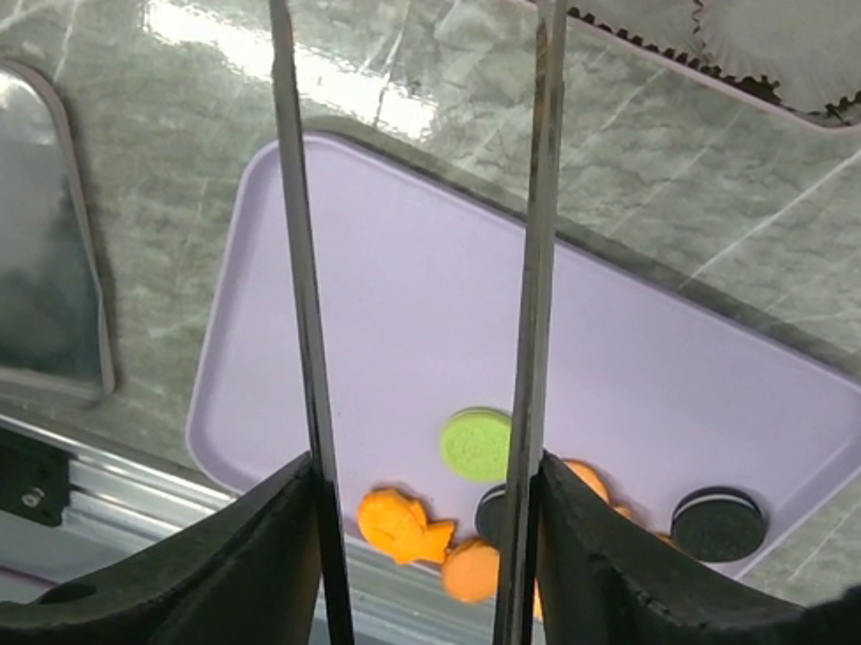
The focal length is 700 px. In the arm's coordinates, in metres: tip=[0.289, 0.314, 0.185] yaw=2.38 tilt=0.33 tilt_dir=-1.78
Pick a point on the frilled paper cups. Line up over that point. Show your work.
Frilled paper cups: pixel (810, 14)
Spot straight below the gripper: (515, 197)
Error right in the picture ≈ 0.096 m
Error up in the picture ≈ 0.071 m
Picture right, in the arm's axes = (cos(yaw), sin(yaw)) = (cos(2.38), sin(2.38)) = (-0.724, 0.690)
Picture up, in the arm's axes = (-sin(yaw), cos(yaw)) = (-0.690, -0.724)
Move = error right × picture right + error up × picture up = 0.096 × (-0.724, 0.690) + 0.071 × (-0.690, -0.724) = (-0.118, 0.015) m
Goal = tip + move = (0.289, 0.314) + (-0.118, 0.015) = (0.171, 0.329) m
Length of the move = √((-0.118)² + 0.015²) = 0.119 m
Lined up before the move (within 0.02 m)? 0.119 ≥ 0.02, so no
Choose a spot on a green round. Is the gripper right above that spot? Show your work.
Green round: pixel (479, 441)
Spot straight below the gripper: (515, 197)
Error right in the picture ≈ -0.013 m
Error up in the picture ≈ -0.126 m
Picture right, in the arm's axes = (cos(yaw), sin(yaw)) = (cos(2.38), sin(2.38)) = (-0.724, 0.690)
Picture up, in the arm's axes = (-sin(yaw), cos(yaw)) = (-0.690, -0.724)
Move = error right × picture right + error up × picture up = -0.013 × (-0.724, 0.690) + (-0.126) × (-0.690, -0.724) = (0.096, 0.082) m
Goal = tip + move = (0.289, 0.314) + (0.096, 0.082) = (0.385, 0.396) m
Length of the move = √(0.096² + 0.082²) = 0.126 m
Lined up (within 0.02 m)? 0.126 ≥ 0.02, so no
